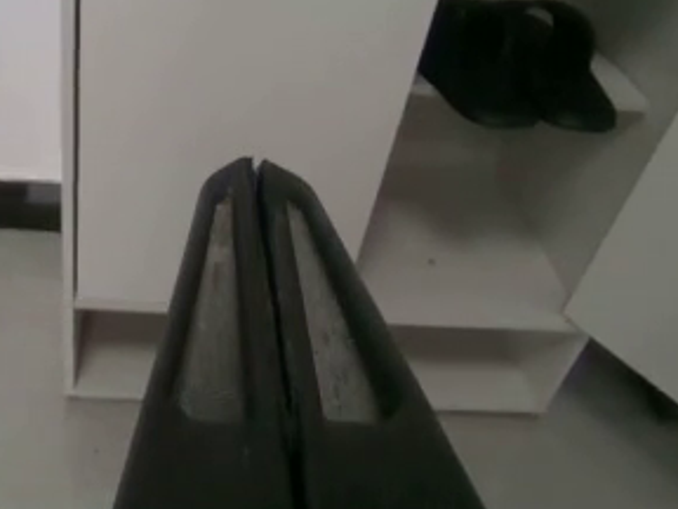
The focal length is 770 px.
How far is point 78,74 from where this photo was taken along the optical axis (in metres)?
0.494

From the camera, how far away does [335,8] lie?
1.683 ft

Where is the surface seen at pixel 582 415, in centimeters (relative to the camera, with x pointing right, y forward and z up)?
(25.5, 90.2, -17.2)

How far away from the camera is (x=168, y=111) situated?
0.531 m

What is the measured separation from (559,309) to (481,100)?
273 mm

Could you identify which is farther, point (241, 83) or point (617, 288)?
point (617, 288)

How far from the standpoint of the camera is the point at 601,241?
764mm

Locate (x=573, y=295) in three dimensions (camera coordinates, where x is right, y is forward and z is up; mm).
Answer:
(214, 781, -37)

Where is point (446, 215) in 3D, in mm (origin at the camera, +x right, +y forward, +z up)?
(111, 874, 43)

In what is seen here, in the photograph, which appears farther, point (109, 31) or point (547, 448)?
point (547, 448)

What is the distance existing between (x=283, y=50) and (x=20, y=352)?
0.444 m

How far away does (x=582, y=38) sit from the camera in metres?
0.712

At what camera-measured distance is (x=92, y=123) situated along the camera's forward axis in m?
0.521

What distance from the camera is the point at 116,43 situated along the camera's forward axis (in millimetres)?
486

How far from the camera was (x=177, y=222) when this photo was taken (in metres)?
0.599

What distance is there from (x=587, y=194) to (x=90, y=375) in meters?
0.513

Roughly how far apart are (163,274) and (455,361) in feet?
1.248

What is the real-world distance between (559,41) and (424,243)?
0.777ft

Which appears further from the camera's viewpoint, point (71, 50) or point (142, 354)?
point (142, 354)

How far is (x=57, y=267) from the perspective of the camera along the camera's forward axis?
0.846m

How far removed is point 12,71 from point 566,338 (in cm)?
62.9
